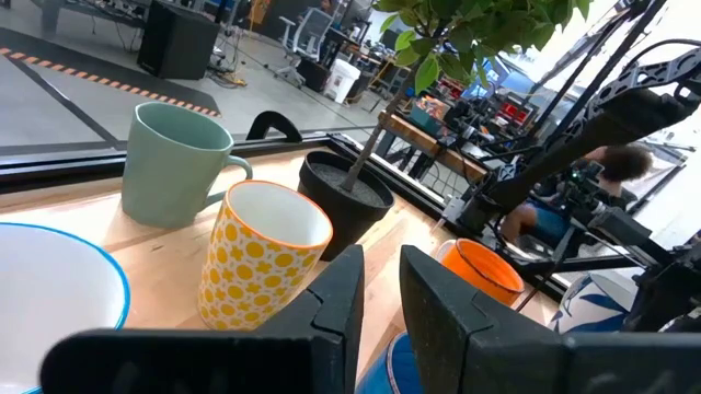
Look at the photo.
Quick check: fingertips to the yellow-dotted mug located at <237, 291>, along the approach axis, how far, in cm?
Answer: 11.9
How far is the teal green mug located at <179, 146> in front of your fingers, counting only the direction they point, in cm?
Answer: 20.1
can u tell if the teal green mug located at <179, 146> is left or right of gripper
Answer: left
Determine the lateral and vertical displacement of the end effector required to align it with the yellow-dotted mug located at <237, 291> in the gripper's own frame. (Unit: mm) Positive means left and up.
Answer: +94, -93
